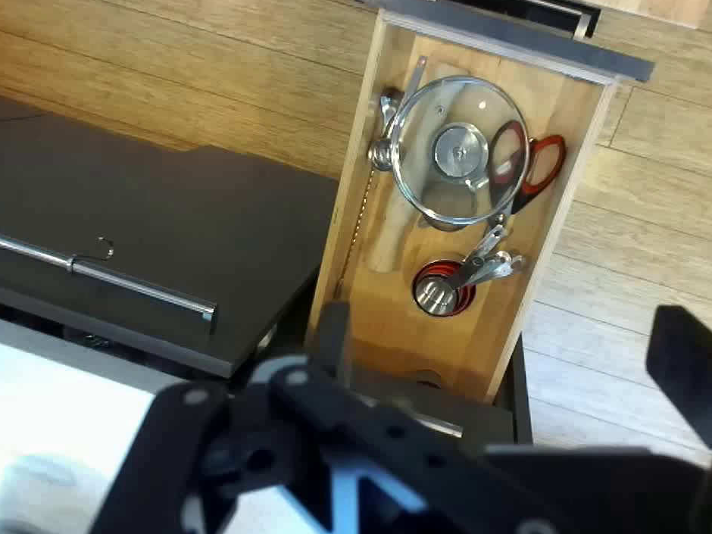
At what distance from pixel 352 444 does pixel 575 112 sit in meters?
0.663

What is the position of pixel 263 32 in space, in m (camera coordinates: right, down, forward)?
(-0.224, -0.577, 1.393)

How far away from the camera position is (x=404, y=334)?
82.3 centimetres

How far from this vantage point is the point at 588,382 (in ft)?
4.936

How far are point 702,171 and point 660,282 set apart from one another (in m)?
0.288

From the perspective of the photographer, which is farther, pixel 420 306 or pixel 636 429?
pixel 636 429

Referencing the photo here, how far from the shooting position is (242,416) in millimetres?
113

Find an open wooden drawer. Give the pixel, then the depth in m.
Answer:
(392, 329), 0.825 m

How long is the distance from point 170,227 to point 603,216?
101.4 cm

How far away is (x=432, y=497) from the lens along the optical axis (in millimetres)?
76

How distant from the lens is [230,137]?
151.1cm

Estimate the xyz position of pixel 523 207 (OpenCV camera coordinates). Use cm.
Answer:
(21.4, -7.6, 69.5)

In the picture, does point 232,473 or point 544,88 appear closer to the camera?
point 232,473

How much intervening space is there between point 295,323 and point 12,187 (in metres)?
0.482

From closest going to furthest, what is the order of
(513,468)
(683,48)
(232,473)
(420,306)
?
(513,468), (232,473), (420,306), (683,48)

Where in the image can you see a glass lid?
(459, 150)

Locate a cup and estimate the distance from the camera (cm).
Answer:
(436, 295), 74.6 cm

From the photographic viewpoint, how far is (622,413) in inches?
59.53

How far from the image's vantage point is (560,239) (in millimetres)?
1385

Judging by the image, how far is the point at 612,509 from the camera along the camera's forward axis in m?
0.081
